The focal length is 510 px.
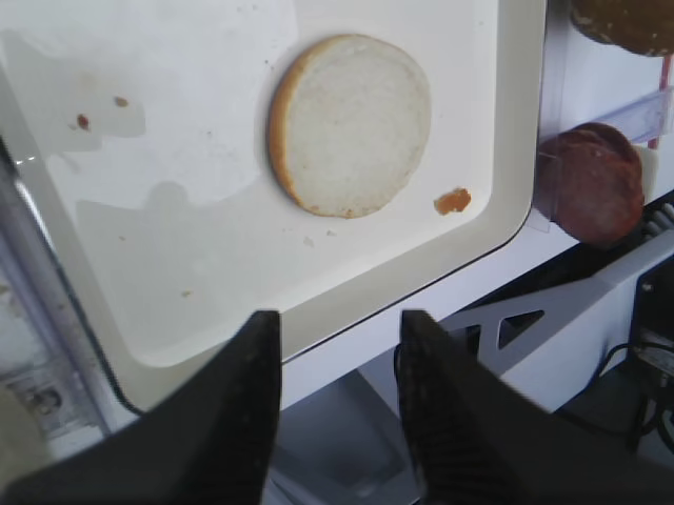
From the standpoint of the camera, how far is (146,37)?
7.41 inches

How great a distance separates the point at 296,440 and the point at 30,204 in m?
0.397

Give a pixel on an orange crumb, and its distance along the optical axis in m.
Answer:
[453,201], 0.311 m

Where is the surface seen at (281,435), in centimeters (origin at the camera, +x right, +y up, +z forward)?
(-5.4, -19.8, 49.6)

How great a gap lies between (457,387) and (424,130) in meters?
0.199

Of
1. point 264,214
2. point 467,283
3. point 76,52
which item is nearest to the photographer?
point 76,52

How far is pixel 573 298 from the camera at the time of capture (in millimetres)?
460

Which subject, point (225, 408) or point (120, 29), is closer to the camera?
point (225, 408)

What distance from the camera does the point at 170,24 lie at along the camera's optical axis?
0.626ft

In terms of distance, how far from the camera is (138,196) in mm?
208

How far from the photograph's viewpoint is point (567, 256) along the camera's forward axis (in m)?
0.460

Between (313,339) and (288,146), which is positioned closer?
(288,146)

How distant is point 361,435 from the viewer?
49.5 cm

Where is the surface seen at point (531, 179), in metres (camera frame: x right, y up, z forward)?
(0.116, 0.029, 0.312)

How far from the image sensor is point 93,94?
0.609 ft

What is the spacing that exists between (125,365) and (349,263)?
12.2 cm

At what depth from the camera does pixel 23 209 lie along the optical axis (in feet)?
0.620

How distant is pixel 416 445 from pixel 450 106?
0.217 metres

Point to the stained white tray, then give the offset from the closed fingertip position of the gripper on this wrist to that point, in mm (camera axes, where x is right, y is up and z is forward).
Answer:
(191, 210), offset (-65, 35, 102)
